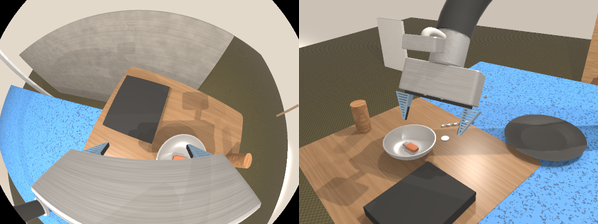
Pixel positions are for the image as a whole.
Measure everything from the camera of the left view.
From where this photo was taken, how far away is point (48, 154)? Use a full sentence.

Looking through the camera, point (48, 154) is about 208 mm away.

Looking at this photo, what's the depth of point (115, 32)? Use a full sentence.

Point (115, 32) has a depth from the camera of 352 mm.

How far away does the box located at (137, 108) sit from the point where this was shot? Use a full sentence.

The range from the camera to the box located at (137, 108) is 239 mm.

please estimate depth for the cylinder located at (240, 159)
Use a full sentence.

Relative to the camera, the cylinder located at (240, 159) sits at a depth of 156 mm.

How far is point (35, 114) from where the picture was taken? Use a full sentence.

Relative to the camera, point (35, 114) sits at a depth of 252 mm.

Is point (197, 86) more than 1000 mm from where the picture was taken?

no

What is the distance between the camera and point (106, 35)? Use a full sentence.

The z-distance from the camera to point (106, 35) is 375 mm.

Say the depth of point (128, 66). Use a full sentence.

Point (128, 66) sits 582 mm from the camera.

